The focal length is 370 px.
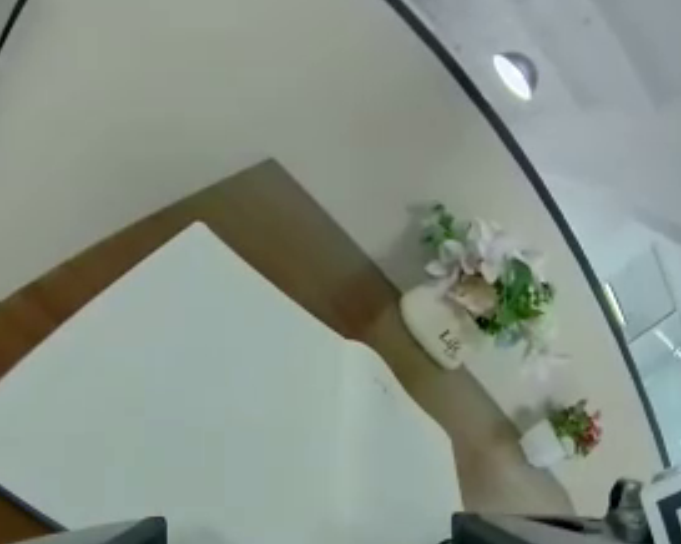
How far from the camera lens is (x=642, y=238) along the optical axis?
2.755 metres

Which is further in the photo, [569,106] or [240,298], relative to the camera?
[569,106]

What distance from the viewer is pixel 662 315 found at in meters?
3.404

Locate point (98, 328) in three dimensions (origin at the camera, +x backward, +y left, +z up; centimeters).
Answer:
(-13.5, 9.9, -2.0)

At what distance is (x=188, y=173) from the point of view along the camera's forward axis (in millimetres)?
533

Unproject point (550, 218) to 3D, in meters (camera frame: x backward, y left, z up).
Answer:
(-0.531, -0.310, 0.087)

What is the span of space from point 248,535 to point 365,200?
47.3 centimetres

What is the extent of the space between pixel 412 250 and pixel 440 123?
182 millimetres

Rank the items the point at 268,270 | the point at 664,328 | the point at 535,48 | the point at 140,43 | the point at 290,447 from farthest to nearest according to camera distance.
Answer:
the point at 535,48 → the point at 664,328 → the point at 140,43 → the point at 268,270 → the point at 290,447

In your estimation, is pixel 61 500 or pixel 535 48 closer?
pixel 61 500

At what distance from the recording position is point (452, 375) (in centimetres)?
52.0

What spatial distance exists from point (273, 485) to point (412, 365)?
289 mm

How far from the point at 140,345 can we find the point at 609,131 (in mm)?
4806

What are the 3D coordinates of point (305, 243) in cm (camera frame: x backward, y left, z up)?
(-39.6, 3.6, 3.1)

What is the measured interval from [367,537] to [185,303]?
155mm

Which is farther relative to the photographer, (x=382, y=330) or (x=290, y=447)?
(x=382, y=330)

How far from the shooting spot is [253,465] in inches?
5.71

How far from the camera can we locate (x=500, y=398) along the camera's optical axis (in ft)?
2.131

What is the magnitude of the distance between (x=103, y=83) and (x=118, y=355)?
0.544 metres

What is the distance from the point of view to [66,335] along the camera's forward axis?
0.395 feet

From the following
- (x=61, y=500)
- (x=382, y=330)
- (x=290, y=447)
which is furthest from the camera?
(x=382, y=330)

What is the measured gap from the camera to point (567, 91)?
4.119 meters

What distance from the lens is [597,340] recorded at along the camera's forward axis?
1.959 ft
